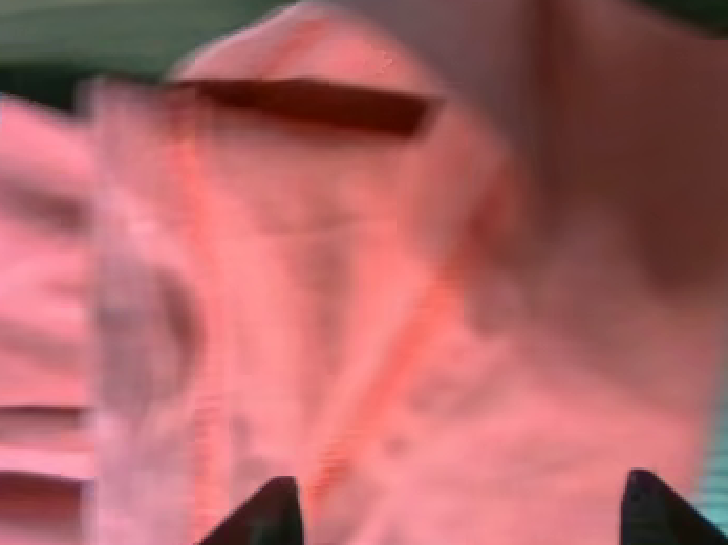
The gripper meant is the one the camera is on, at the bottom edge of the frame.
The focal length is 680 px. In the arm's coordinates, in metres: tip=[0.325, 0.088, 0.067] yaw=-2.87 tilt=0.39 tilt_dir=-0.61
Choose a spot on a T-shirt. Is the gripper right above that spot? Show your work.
T-shirt: pixel (349, 269)
Going straight down, the gripper lands at: (537, 381)
Gap right in the picture ≈ -0.048 m
Gap up in the picture ≈ 0.027 m
Picture right, in the arm's axes = (cos(yaw), sin(yaw)) = (cos(-2.87), sin(-2.87)) = (-0.963, -0.268)
Picture up, in the arm's axes = (-sin(yaw), cos(yaw)) = (0.268, -0.963)
Move = gap right × picture right + gap up × picture up = -0.048 × (-0.963, -0.268) + 0.027 × (0.268, -0.963) = (0.053, -0.013) m
Goal = tip + move = (0.325, 0.088) + (0.053, -0.013) = (0.378, 0.075) m
Length of the move = √(0.053² + (-0.013)²) = 0.055 m
Lined up (within 0.02 m)? 0.055 ≥ 0.02, so no
